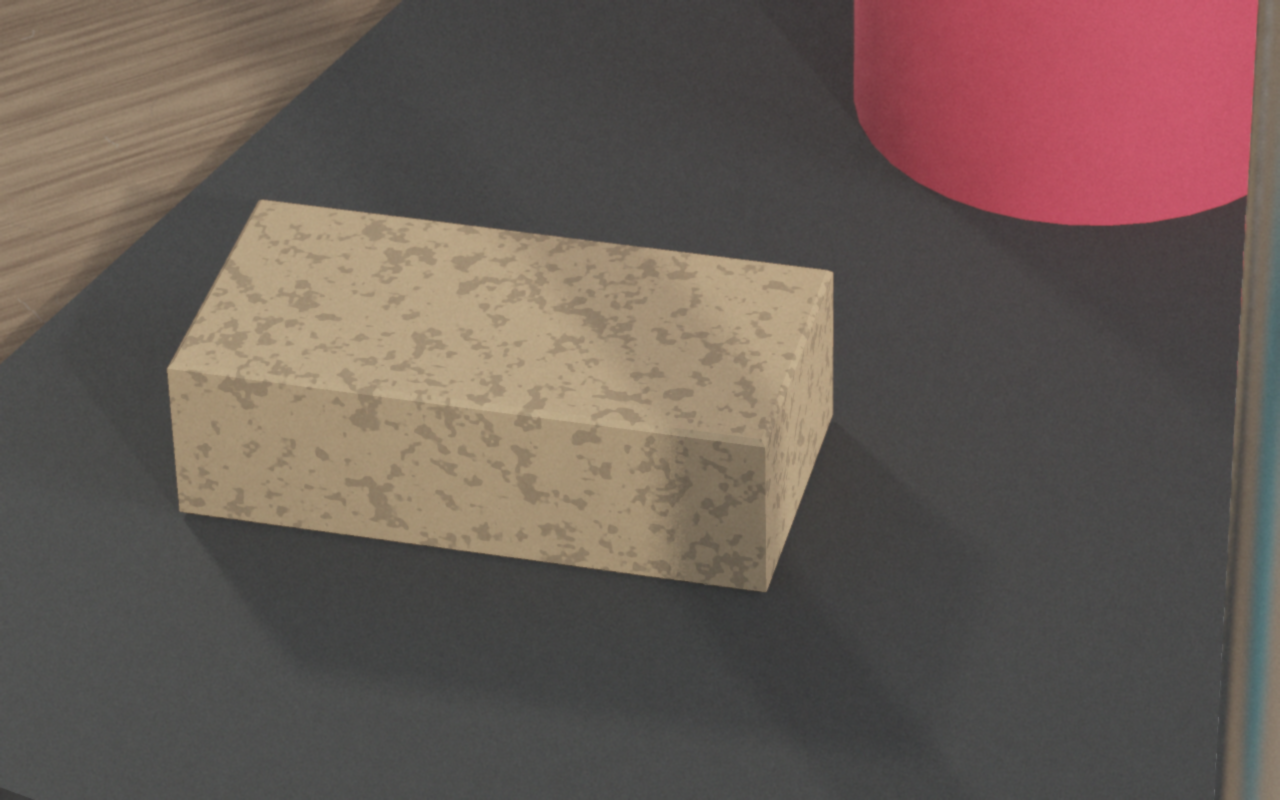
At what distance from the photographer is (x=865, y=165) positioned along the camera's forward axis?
0.909 metres

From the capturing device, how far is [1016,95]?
2.894 feet

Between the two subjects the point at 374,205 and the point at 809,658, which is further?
the point at 374,205

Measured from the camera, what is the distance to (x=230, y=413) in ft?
2.692

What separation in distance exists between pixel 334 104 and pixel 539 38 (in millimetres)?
40

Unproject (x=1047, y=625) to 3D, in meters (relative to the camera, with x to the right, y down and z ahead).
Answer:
(0.060, 0.033, 0.809)

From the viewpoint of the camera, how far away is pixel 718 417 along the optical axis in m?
0.804

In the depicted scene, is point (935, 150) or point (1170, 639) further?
point (935, 150)

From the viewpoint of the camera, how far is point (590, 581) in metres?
0.819

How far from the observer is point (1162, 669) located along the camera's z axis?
0.800 m

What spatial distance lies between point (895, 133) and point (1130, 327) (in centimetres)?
6.0

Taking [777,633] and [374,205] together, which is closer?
[777,633]

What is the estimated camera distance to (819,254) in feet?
2.915

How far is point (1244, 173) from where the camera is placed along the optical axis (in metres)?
0.897

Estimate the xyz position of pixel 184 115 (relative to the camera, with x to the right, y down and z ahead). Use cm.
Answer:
(-7.8, -4.9, 93.6)

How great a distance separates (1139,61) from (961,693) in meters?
0.130

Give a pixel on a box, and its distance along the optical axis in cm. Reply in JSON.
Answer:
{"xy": [505, 394], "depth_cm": 81.0}

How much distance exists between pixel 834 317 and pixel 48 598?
13.9cm
